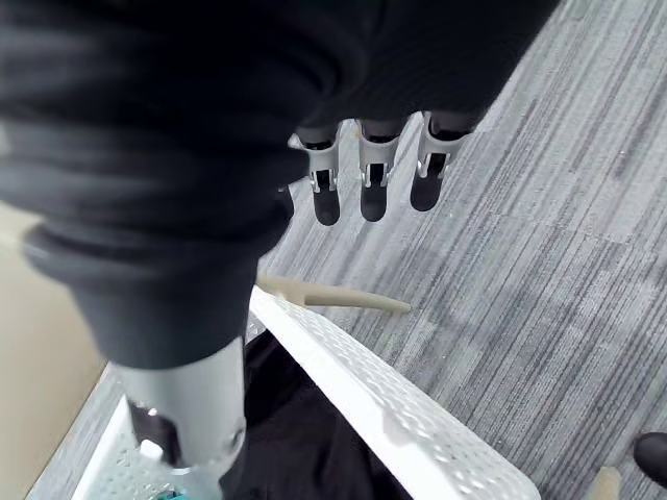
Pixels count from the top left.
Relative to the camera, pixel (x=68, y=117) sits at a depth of 1.8 in.
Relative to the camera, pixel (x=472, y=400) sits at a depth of 19.9 in.
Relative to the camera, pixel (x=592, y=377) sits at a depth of 17.2 in.
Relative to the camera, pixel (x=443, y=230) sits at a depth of 24.1 in.
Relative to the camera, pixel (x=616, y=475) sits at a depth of 15.5 in.
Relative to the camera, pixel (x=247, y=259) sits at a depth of 2.8 in.
